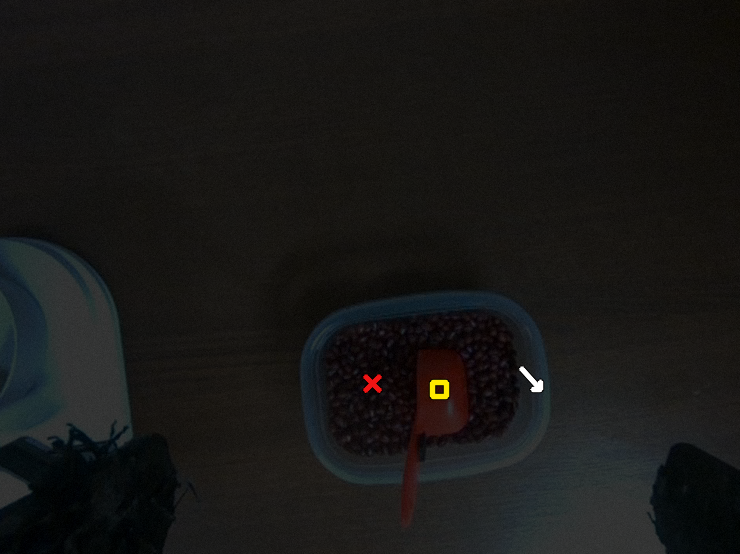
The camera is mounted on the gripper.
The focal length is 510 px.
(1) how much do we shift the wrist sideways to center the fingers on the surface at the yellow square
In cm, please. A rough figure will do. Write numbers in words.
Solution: Right one centimetre.
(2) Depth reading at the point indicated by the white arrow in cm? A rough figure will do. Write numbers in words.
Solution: Thirty-three centimetres.
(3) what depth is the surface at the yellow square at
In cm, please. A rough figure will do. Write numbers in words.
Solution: Thirty-three centimetres.
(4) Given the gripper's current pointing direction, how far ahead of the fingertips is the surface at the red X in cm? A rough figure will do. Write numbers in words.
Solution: Twenty-two centimetres.
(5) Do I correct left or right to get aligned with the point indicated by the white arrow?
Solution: Right.
